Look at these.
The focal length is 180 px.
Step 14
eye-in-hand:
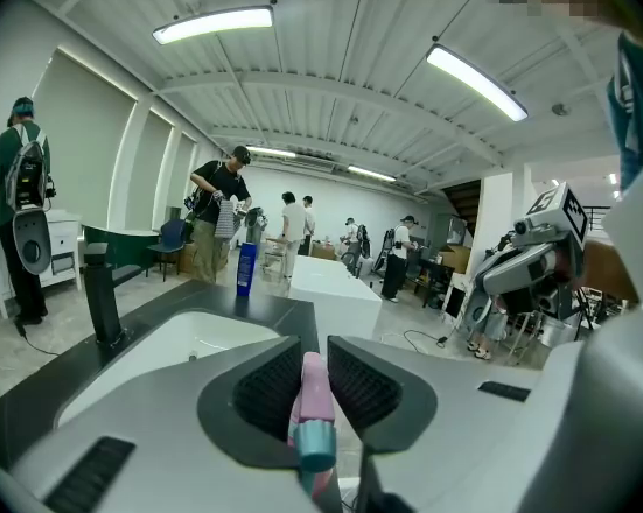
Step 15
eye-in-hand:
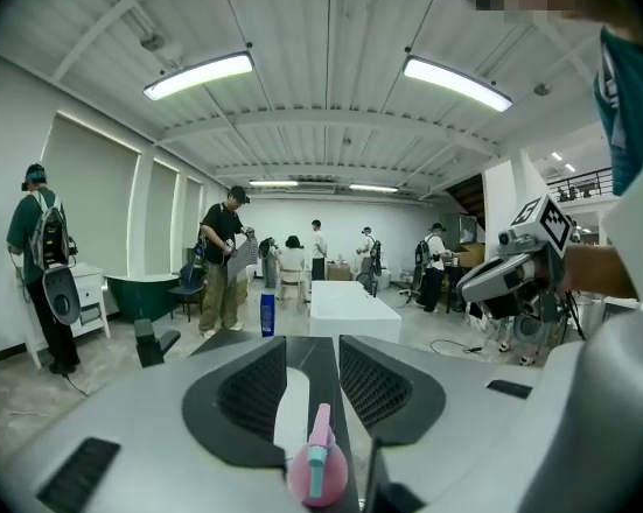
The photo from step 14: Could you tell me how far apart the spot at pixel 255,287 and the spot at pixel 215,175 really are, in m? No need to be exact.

1.8

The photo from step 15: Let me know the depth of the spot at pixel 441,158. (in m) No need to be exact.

3.0

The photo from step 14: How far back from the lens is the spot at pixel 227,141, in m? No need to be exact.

3.9

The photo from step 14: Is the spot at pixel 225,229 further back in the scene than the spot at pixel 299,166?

no

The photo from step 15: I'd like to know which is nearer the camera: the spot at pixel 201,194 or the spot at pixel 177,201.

spot at pixel 177,201

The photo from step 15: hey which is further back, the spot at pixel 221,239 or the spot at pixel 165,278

spot at pixel 165,278

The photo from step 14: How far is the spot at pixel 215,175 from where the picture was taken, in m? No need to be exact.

1.6

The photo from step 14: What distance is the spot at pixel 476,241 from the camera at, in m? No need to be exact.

2.8

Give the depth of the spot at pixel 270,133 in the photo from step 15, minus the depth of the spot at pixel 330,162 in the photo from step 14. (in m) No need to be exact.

-1.6

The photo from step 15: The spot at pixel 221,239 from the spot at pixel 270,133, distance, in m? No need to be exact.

2.1

